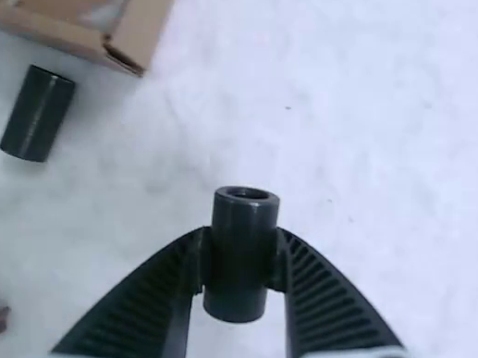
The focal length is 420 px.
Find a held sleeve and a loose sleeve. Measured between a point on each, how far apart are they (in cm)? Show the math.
Held sleeve: pixel (244, 268), depth ≈ 11.7 cm
Loose sleeve: pixel (36, 114), depth ≈ 15.4 cm
Offset in the image plane ≈ 9.1 cm
Depth offset = 15.4 - 11.7 = 3.7 cm
Total distance = √(offset in the image plane² + depth offset²) = √(9.1² + 3.7²) = 9.8 cm
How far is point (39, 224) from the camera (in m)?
0.168
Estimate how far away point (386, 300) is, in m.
0.159
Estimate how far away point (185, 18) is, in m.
0.160
